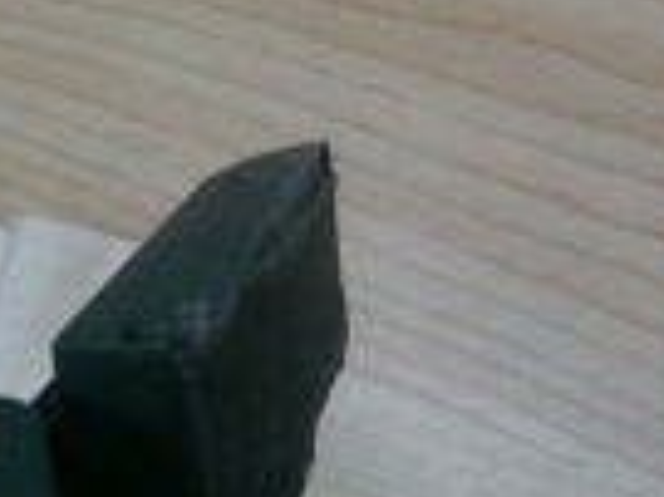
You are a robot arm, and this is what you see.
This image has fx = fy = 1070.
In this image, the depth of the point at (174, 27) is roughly 0.222 meters.
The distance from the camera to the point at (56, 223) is 0.189 meters.
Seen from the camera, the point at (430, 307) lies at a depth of 0.165 meters.
